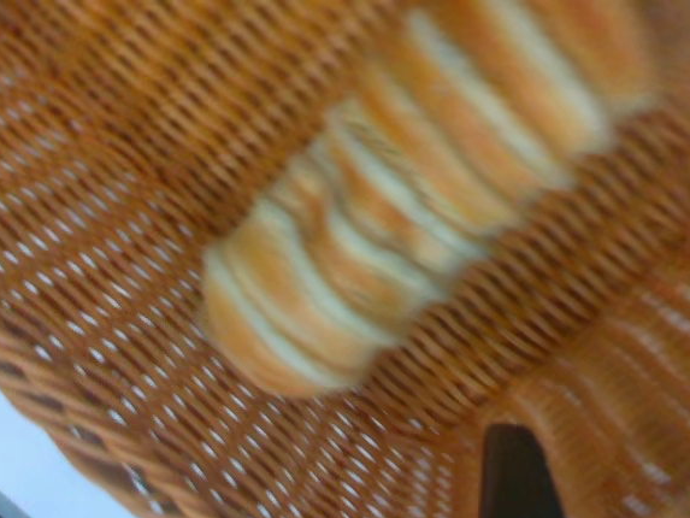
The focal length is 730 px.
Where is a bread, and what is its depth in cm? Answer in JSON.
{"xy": [387, 240], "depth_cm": 20.3}
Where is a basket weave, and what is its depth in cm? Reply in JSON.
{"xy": [123, 302], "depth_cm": 21.3}
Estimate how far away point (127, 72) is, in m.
0.239
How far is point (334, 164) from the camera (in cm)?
20.6
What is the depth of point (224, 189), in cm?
24.6
